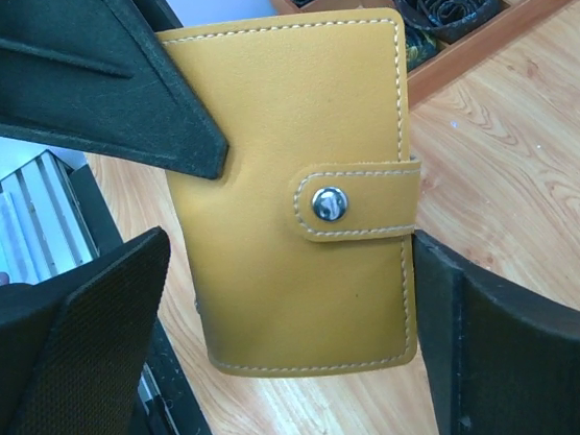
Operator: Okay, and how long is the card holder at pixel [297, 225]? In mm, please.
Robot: About 109 millimeters, I think.
